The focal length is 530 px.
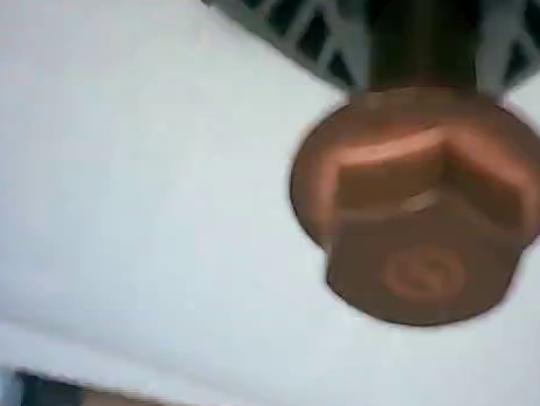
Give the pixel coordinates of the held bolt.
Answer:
[423,211]

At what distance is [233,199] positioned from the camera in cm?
29.2

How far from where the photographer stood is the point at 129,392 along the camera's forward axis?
0.954ft

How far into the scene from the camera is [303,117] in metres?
0.291

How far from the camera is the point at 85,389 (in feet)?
0.948

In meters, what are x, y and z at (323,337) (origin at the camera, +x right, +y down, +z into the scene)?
(0.029, 0.074, 0.295)

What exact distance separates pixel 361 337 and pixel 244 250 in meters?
0.080

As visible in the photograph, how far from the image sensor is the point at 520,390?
29.7 centimetres

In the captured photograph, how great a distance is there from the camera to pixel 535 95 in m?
0.294

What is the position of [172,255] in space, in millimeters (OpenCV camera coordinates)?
(-53, 29, 291)

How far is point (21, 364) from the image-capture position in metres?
0.287

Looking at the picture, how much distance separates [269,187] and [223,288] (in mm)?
61

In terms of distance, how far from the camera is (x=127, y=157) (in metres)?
0.290

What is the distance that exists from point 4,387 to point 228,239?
0.139 m

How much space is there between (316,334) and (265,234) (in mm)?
61
